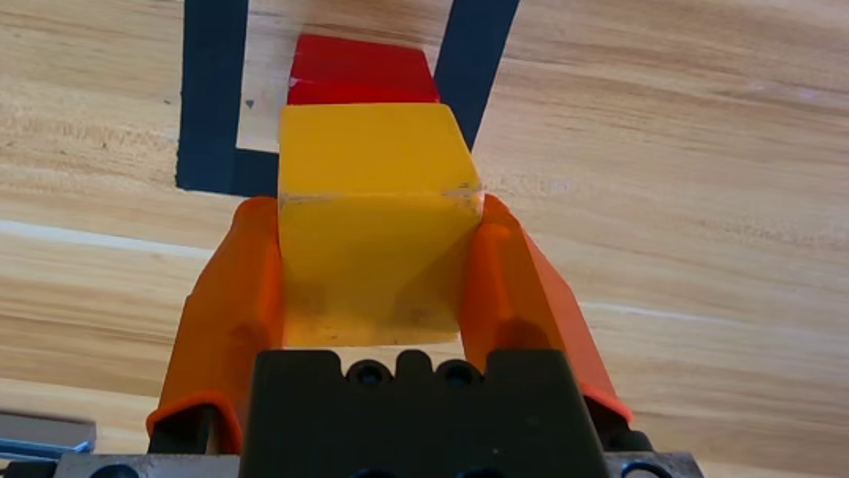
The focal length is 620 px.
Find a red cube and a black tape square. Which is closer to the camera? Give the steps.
Red cube: pixel (363, 73), depth ≈ 17.4 cm
Black tape square: pixel (215, 27), depth ≈ 19.6 cm
Comparison: 17.4 < 19.6
Closer: red cube
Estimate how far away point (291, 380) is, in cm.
7.7
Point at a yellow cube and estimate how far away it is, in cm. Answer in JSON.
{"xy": [374, 213], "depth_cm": 12.3}
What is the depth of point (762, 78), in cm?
20.2
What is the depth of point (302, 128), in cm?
13.9
